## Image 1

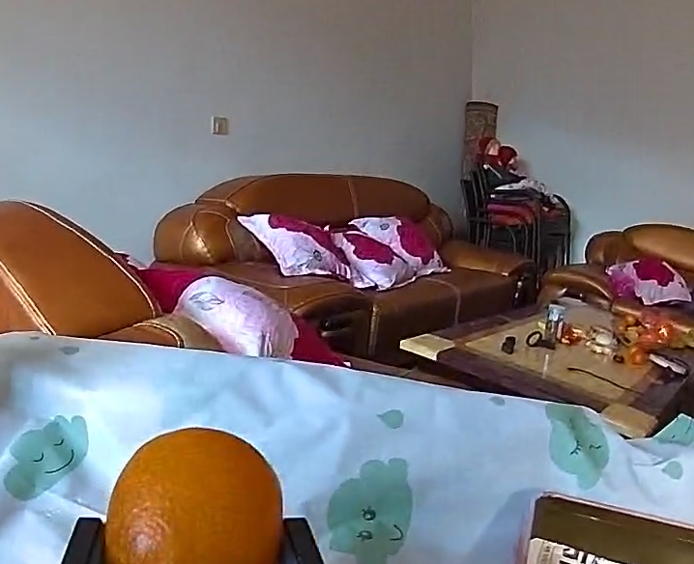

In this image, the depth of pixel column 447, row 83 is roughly 4.37 meters.
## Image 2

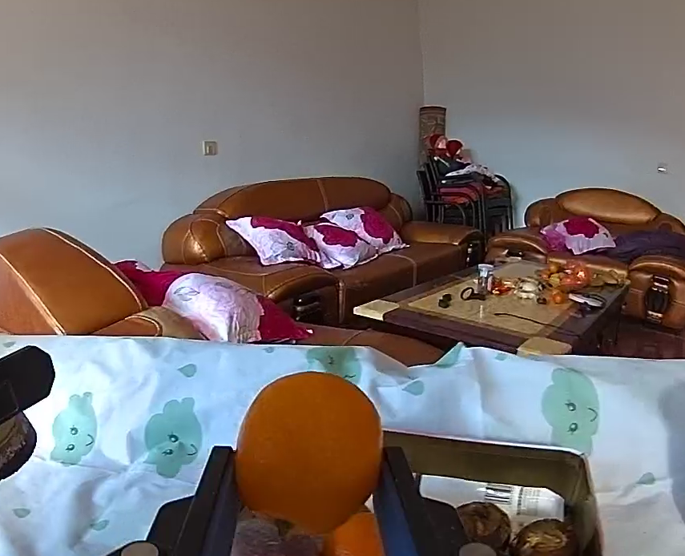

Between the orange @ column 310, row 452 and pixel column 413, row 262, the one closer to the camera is the orange @ column 310, row 452.
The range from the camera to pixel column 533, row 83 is 3.98 meters.
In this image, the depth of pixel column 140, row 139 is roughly 2.52 meters.
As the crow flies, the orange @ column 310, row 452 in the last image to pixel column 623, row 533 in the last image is 0.25 meters.
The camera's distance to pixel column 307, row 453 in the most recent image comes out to 0.10 meters.
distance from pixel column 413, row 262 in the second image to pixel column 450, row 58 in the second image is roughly 2.60 meters
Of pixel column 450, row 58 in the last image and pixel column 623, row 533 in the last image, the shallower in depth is pixel column 623, row 533 in the last image.
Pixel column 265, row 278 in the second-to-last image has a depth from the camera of 2.26 meters.
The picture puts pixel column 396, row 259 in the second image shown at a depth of 2.93 meters.
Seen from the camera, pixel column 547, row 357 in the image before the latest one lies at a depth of 1.74 meters.
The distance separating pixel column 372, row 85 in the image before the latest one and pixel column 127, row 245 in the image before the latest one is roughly 1.98 meters.
